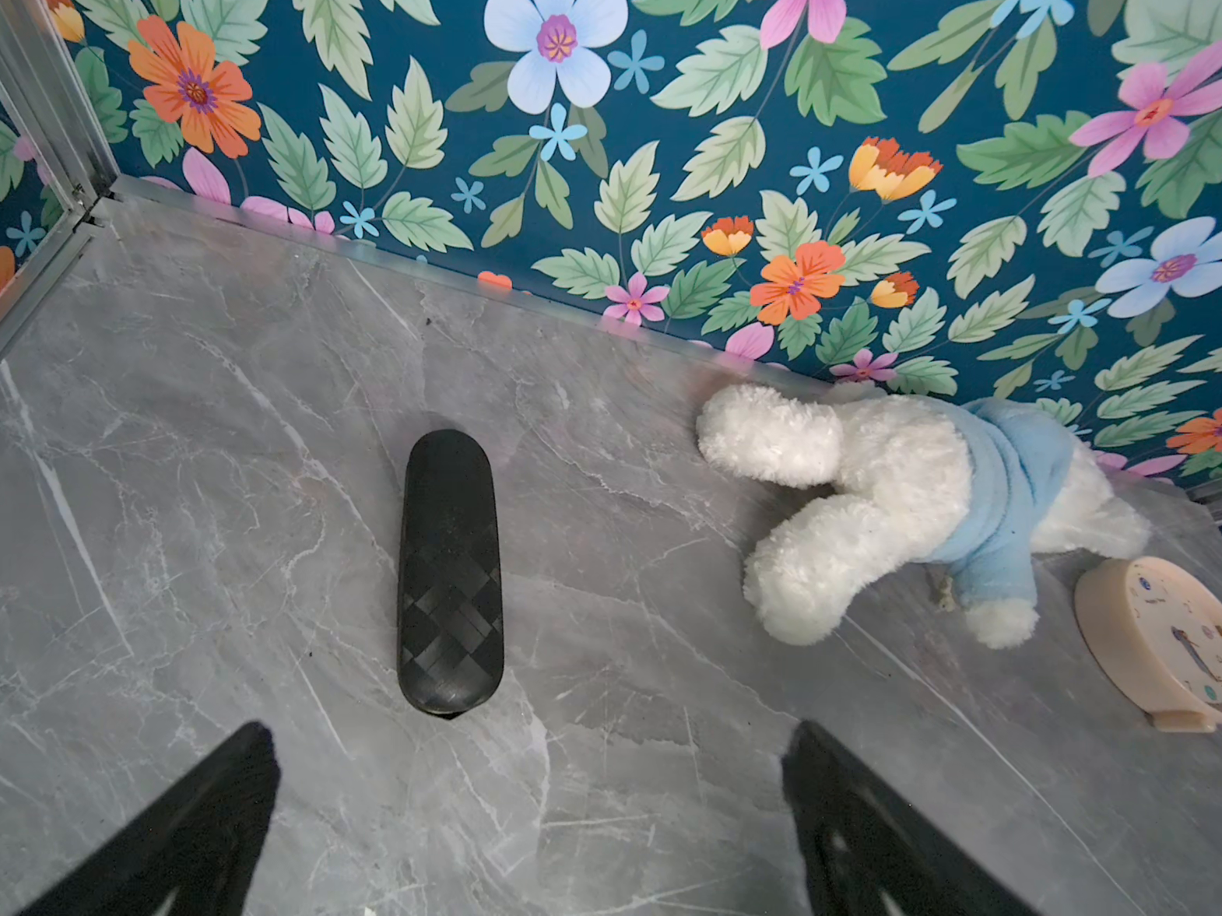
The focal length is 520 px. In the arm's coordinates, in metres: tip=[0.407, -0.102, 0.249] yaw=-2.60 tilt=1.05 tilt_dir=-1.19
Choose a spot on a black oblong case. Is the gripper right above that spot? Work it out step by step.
Black oblong case: at (447, 548)
Going straight down, the gripper lands at: (428, 786)
Error right in the picture: about -0.004 m
Error up in the picture: about 0.113 m
Picture right, in the arm's axes = (cos(yaw), sin(yaw)) = (cos(-2.60), sin(-2.60)) = (-0.857, -0.516)
Picture up, in the arm's axes = (-sin(yaw), cos(yaw)) = (0.516, -0.857)
Move = error right * picture right + error up * picture up = -0.004 * (-0.857, -0.516) + 0.113 * (0.516, -0.857) = (0.062, -0.095) m
Target = tip + move = (0.407, -0.102) + (0.062, -0.095) = (0.469, -0.197) m
Length of the move = sqrt(0.062^2 + (-0.095)^2) = 0.113 m
Lined up (within 0.02 m)? 0.113 >= 0.02, so no
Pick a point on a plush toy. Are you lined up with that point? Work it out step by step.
Plush toy: at (971, 486)
Going straight down, the gripper lands at: (428, 786)
Error right in the picture: about 0.334 m
Error up in the picture: about 0.158 m
Picture right, in the arm's axes = (cos(yaw), sin(yaw)) = (cos(-2.60), sin(-2.60)) = (-0.857, -0.516)
Picture up, in the arm's axes = (-sin(yaw), cos(yaw)) = (0.516, -0.857)
Move = error right * picture right + error up * picture up = 0.334 * (-0.857, -0.516) + 0.158 * (0.516, -0.857) = (-0.205, -0.308) m
Target = tip + move = (0.407, -0.102) + (-0.205, -0.308) = (0.202, -0.410) m
Length of the move = sqrt((-0.205)^2 + (-0.308)^2) = 0.370 m
Lined up (within 0.02 m)? 0.370 >= 0.02, so no
